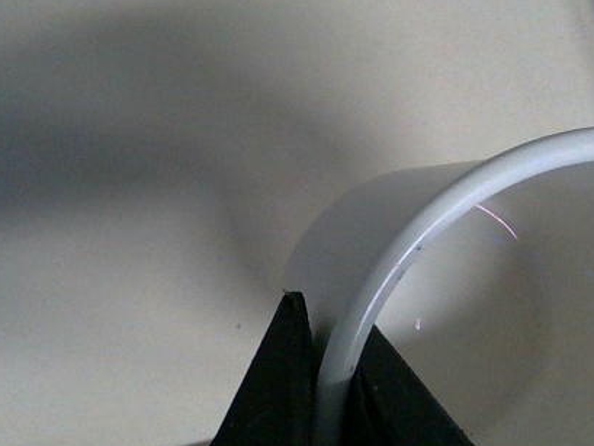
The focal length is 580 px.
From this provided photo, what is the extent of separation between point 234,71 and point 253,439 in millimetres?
175

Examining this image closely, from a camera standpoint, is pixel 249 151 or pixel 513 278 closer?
pixel 513 278

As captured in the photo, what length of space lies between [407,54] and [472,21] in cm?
3.2

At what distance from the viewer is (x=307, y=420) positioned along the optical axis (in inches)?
2.80

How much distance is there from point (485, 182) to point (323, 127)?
147mm

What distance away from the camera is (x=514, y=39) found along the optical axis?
0.24m

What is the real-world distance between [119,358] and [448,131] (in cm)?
14.7

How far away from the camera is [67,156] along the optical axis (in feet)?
0.68

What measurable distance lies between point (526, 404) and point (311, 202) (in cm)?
9.6

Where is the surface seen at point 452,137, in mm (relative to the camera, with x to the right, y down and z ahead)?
(60, -33, 226)

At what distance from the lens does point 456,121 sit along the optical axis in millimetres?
227

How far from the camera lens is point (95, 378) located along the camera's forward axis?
19.7cm

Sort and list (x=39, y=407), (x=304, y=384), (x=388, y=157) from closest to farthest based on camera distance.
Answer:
(x=304, y=384) < (x=39, y=407) < (x=388, y=157)

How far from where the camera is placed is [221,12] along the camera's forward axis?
223 millimetres

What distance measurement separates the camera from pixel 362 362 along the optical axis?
82mm

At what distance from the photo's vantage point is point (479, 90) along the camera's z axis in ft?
0.76

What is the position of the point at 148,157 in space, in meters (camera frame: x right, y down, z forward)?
(-0.055, -0.024, 0.211)

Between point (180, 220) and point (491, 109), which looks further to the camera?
point (491, 109)

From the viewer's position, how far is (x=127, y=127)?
0.696 feet

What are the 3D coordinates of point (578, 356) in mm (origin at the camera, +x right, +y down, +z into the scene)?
(73, 34, 156)

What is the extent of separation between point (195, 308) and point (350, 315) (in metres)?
0.14

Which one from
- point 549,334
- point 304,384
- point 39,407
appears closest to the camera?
point 304,384
